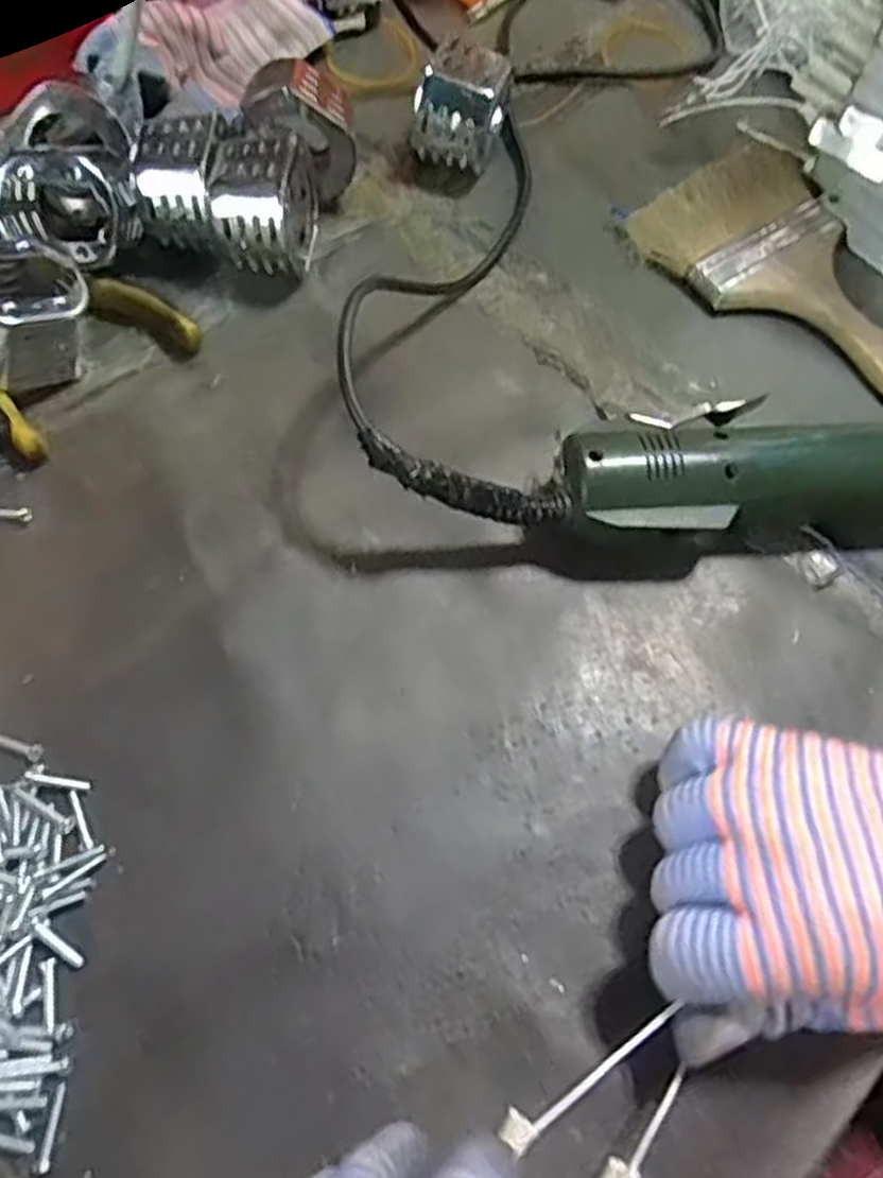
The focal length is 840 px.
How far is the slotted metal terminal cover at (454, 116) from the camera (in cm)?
42.3
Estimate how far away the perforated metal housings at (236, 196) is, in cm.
39.1
